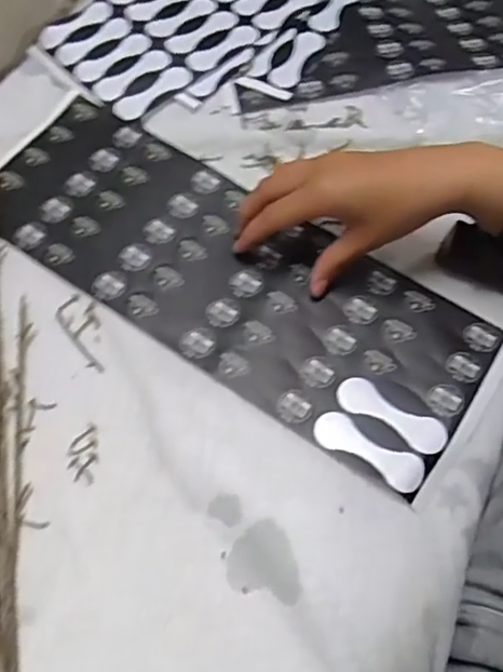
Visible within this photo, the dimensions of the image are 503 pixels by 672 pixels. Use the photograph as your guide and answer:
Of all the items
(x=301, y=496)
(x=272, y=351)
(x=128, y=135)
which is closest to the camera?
(x=301, y=496)

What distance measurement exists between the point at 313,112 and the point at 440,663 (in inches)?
16.32

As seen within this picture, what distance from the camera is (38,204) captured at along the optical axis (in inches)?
18.81

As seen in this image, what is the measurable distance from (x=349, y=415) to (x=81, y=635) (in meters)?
0.20

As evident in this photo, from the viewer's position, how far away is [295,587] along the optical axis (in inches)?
14.23

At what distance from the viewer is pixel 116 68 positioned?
0.54 m

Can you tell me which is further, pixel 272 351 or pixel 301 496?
pixel 272 351

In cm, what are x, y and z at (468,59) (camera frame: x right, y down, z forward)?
(19.2, -24.3, 53.8)

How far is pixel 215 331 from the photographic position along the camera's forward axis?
1.413 feet

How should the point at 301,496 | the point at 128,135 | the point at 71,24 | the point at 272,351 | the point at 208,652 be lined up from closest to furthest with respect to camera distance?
the point at 208,652 → the point at 301,496 → the point at 272,351 → the point at 128,135 → the point at 71,24

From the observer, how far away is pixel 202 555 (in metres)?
0.37

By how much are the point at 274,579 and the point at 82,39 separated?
0.48m

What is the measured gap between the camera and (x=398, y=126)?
49.4 centimetres

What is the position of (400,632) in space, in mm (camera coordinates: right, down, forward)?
(85, 167, 352)

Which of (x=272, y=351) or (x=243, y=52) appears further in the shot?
(x=243, y=52)

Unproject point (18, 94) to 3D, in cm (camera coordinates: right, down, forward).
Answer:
(-20.3, -21.1, 54.0)

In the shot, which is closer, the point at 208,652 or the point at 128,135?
the point at 208,652

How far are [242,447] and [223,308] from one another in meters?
0.10

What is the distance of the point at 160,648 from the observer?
0.35 m

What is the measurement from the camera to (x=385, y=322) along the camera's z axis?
434 mm

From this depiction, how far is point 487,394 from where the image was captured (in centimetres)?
41.0

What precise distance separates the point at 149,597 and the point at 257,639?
0.07m

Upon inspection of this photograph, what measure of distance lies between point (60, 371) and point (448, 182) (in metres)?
0.28
